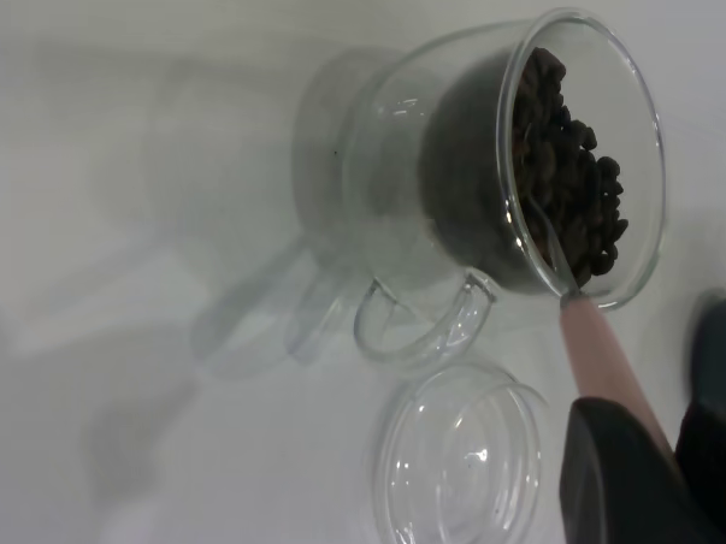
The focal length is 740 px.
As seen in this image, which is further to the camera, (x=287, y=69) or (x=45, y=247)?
(x=287, y=69)

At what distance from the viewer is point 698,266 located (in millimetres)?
444

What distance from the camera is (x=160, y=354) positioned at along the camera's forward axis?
0.21m

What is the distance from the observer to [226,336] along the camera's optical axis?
224 mm

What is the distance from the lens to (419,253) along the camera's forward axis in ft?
0.90

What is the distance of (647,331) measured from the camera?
39.8cm

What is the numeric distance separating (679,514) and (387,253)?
18.1 centimetres

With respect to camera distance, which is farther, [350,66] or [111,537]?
[350,66]

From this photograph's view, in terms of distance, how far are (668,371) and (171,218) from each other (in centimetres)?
30.7

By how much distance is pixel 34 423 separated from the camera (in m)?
0.19

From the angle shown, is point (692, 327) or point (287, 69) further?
point (692, 327)

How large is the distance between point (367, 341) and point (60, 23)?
137mm

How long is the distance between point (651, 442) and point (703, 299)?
0.37 meters

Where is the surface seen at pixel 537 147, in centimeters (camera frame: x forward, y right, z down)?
(22.4, 5.3, -3.8)

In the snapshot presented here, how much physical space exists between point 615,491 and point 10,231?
0.16 m

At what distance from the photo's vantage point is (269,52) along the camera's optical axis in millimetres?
244

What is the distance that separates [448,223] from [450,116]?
33mm

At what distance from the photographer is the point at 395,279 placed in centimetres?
26.7

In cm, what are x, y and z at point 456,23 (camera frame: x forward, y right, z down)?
(30.9, 3.9, -10.3)

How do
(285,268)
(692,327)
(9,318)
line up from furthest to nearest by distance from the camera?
(692,327) → (285,268) → (9,318)

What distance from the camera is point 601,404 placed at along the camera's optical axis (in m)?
0.12

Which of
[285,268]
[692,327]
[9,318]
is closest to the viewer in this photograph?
[9,318]

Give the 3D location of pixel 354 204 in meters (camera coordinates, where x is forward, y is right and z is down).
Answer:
(0.260, -0.003, -0.024)
